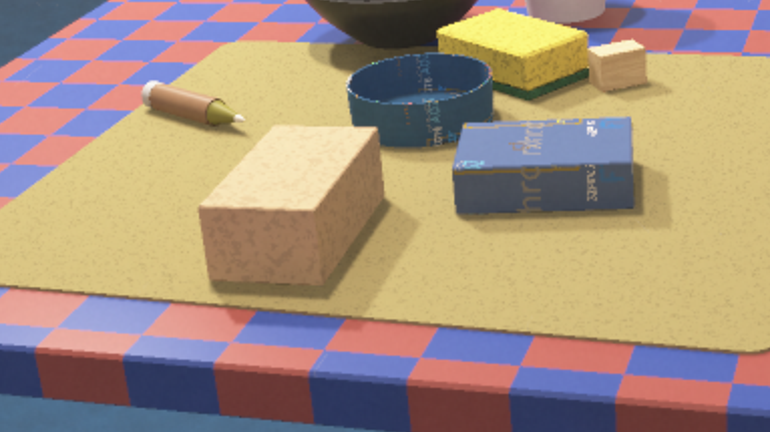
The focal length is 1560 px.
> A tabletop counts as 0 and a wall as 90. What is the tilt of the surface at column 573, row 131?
0°.
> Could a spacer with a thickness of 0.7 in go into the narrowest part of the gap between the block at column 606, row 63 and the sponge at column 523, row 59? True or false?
False.
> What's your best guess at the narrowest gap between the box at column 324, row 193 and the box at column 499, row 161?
1.6 in.
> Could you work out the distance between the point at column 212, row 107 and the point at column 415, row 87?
5.1 in.
